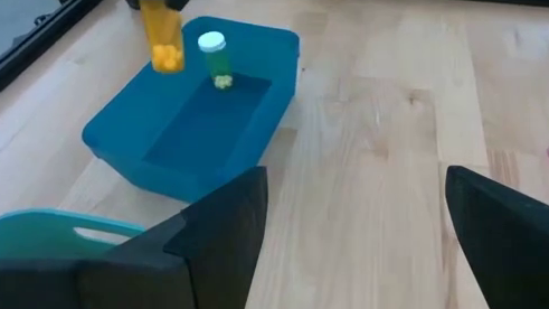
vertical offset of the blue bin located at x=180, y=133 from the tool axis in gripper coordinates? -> 8.2 centimetres down
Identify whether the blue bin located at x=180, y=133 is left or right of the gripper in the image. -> left
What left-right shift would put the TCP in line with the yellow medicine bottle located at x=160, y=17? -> 11.7 centimetres to the left
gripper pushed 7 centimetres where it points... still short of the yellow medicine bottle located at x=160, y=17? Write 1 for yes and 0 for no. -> 1
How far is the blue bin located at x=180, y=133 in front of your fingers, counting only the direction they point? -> 24.2 centimetres
